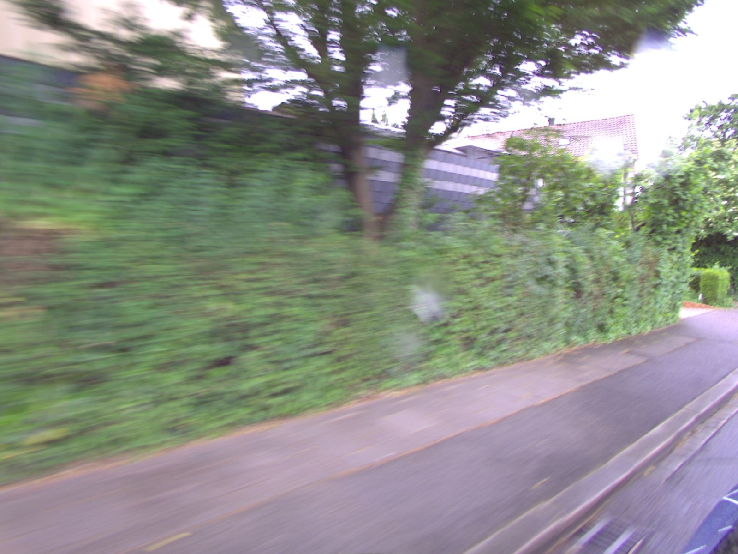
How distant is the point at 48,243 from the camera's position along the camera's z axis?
2.98 metres

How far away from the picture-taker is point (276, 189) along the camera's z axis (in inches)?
193

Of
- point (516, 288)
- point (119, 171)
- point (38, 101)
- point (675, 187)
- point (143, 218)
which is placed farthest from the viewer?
point (675, 187)

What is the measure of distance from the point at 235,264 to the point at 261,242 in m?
0.34

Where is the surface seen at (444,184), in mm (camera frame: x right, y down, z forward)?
(1694, -2001, 10257)

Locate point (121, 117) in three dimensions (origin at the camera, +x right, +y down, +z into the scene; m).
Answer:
(-1.64, -1.02, 3.03)

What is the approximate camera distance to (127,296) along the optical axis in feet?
10.4

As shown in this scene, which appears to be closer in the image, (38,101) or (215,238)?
(38,101)

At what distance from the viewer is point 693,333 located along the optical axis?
9.57 m

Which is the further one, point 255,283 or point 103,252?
point 255,283

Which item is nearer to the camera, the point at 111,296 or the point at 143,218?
the point at 111,296

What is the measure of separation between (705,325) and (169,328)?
483 inches

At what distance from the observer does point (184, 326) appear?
334cm

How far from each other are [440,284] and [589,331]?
4.15 metres

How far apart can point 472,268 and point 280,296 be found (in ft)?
8.34

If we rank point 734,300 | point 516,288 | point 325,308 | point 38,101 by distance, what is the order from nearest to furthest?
1. point 38,101
2. point 325,308
3. point 516,288
4. point 734,300

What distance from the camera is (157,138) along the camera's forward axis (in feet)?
12.5

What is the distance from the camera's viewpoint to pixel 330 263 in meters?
4.36

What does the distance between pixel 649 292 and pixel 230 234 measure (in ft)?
30.3

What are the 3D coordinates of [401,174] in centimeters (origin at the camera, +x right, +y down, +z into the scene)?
(44, -136, 628)

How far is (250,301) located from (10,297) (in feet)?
4.96

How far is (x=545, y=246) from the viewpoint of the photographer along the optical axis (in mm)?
6677

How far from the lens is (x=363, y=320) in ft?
14.8
